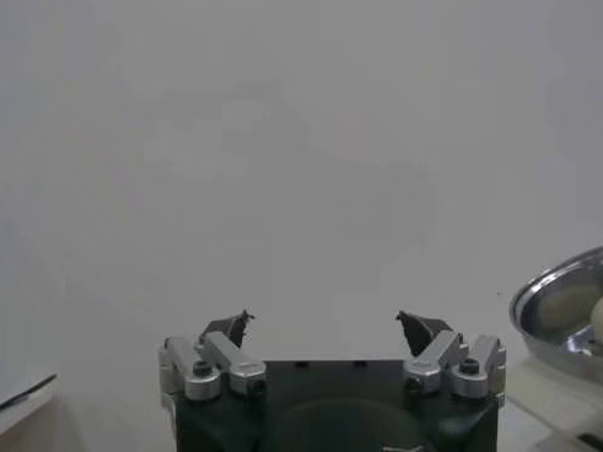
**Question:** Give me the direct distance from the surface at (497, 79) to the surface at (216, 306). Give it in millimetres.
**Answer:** distance from the surface at (497, 79) to the surface at (216, 306) is roughly 586 mm

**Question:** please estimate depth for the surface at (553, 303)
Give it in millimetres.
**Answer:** As far as I can tell, the surface at (553, 303) is 409 mm from the camera.

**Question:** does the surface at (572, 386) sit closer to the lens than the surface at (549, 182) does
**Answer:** yep

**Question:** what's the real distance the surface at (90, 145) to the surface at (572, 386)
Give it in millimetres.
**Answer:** The vector from the surface at (90, 145) to the surface at (572, 386) has a length of 683 mm.

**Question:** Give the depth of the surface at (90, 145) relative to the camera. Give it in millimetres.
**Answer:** The surface at (90, 145) sits 642 mm from the camera.

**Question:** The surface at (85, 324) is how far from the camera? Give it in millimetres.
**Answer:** Seen from the camera, the surface at (85, 324) lies at a depth of 676 mm.

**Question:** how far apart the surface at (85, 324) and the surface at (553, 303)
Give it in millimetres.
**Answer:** The surface at (85, 324) and the surface at (553, 303) sit about 682 mm from each other.

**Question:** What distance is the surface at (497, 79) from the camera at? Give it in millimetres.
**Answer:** The distance from the camera to the surface at (497, 79) is 639 mm.

